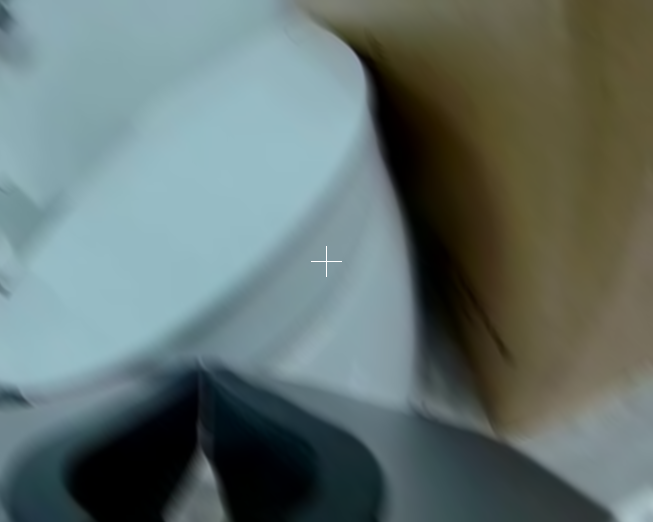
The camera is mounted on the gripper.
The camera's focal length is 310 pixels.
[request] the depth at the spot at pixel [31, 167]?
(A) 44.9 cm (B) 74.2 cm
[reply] B
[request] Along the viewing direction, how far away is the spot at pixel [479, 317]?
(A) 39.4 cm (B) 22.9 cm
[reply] A
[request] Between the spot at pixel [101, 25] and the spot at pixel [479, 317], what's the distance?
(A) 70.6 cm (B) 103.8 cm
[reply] B
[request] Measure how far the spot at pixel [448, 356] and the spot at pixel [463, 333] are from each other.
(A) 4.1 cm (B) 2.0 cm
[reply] A
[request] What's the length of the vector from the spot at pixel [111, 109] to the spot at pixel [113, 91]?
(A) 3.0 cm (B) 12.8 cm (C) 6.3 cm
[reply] C
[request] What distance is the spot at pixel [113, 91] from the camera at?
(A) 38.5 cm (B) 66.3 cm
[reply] B
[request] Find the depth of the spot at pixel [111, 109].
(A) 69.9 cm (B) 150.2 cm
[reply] A
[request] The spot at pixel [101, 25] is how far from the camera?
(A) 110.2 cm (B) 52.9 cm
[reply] B
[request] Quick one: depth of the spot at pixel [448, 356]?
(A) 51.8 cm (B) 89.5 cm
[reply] A
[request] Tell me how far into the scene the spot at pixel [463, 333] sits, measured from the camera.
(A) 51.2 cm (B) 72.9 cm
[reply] A
